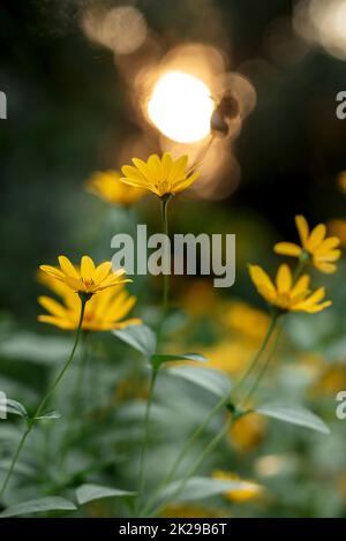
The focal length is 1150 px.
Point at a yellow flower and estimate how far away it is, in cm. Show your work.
Location: (93, 313)
Edges: (38, 316), (140, 320)
Size in pixels = √((140 − 38)² + (320 − 316)²) = 102 px
True size ≈ 7.7 cm
Depth = focal length × true size / size in pixels = 1150 × 7.7 / 102 = 86.8 cm
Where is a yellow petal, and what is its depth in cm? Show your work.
Location: (57, 322)
Edges: (38, 316), (74, 327)
Size in pixels = √((74 − 38)² + (327 − 316)²) = 38 px
True size ≈ 2.7 cm
Depth = focal length × true size / size in pixels = 1150 × 2.7 / 38 = 81.7 cm
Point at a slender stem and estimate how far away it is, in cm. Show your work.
Location: (145, 433)
Edges: (138, 500), (152, 370)
Size in pixels = √((152 − 138)² + (500 − 370)²) = 131 px
True size ≈ 9.0 cm
Depth = focal length × true size / size in pixels = 1150 × 9.0 / 131 = 79.0 cm
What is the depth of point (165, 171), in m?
0.757
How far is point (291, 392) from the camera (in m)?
1.208
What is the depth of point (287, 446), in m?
1.261
